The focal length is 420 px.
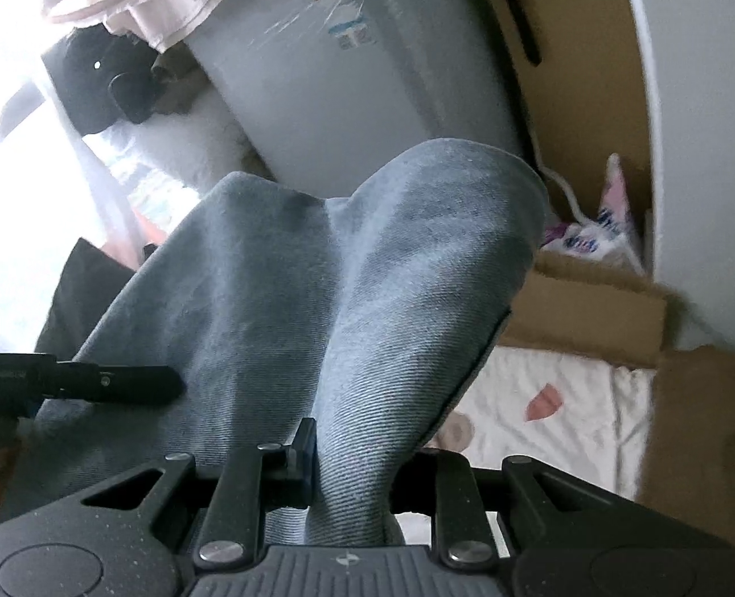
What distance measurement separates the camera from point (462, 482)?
77 millimetres

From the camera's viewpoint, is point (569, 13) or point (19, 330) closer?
point (569, 13)

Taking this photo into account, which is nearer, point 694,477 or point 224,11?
point 694,477

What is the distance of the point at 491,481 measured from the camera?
3.27 inches

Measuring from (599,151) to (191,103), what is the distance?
2.833 ft

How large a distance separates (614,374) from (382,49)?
2.108 feet

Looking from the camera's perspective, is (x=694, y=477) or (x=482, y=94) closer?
(x=694, y=477)

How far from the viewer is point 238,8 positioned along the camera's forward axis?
1.910 ft

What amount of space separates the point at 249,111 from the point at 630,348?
84.3 cm

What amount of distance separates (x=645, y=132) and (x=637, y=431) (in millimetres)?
543

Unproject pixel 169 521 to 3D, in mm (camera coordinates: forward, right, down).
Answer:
(63, -36, 40)

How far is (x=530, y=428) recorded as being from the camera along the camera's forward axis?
2.145 feet

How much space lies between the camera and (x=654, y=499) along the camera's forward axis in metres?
0.416

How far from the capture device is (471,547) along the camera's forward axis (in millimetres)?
55

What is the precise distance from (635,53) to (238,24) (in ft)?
2.268

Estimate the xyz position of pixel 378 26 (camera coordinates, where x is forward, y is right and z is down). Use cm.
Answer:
(53.0, 1.9, -40.2)

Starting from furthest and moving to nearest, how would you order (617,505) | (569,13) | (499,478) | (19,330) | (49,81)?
(19,330) → (49,81) → (569,13) → (499,478) → (617,505)

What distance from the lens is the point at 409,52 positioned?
56.3 centimetres

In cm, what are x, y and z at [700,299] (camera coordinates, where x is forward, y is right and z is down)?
(48.5, 49.5, -1.0)

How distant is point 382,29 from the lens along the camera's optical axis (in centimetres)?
53.4

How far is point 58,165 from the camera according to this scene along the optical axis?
84.1cm

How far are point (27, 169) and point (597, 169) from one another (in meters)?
1.342

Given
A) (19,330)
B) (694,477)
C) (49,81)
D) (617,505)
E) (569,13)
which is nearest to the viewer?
(617,505)
